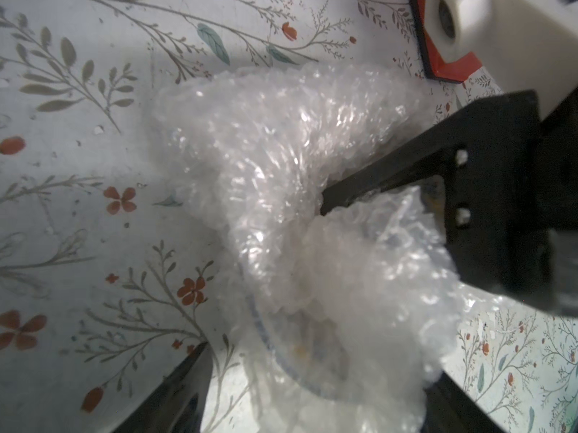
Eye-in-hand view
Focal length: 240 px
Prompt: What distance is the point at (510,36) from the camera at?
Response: 9.2 centimetres.

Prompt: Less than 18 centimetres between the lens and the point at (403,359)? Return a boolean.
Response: True

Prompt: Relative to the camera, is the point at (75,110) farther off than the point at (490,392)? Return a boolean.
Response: False

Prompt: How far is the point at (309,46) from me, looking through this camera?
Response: 16.9 centimetres.

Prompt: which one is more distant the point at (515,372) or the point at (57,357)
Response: The point at (515,372).

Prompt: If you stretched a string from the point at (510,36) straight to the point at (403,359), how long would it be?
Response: 12.4 centimetres.

